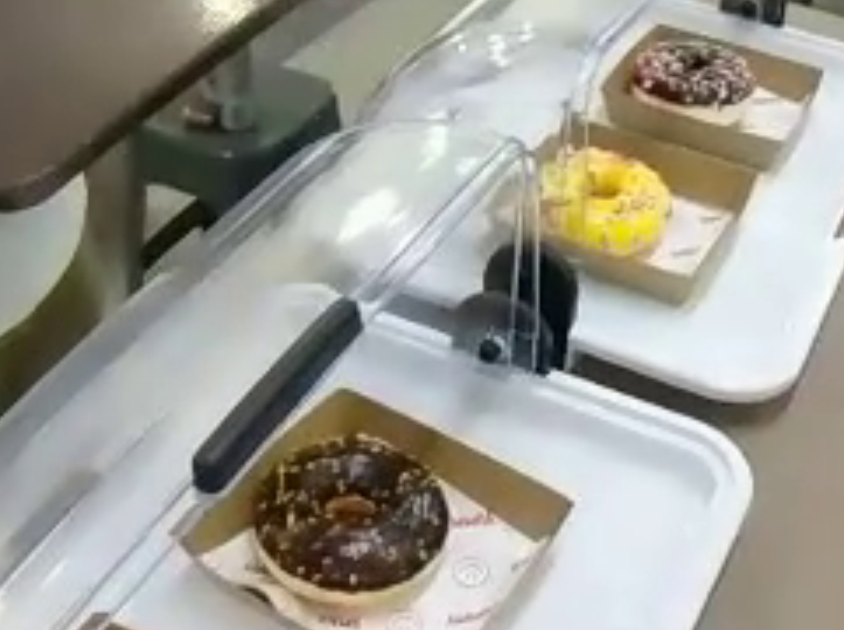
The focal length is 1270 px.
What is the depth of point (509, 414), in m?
0.667
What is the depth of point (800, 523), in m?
0.656
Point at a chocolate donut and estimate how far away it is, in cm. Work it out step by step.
Position in the image: (351, 516)
Edges: (266, 480), (435, 565)
Apparent size = √((435 - 266)² + (565 - 480)²) = 189 px
Physical size ≈ 8.9 cm
Distance from the camera = focal length · physical size / apparent size = 1270 · 8.9 / 189 = 59.8 cm
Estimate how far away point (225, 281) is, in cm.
47.0
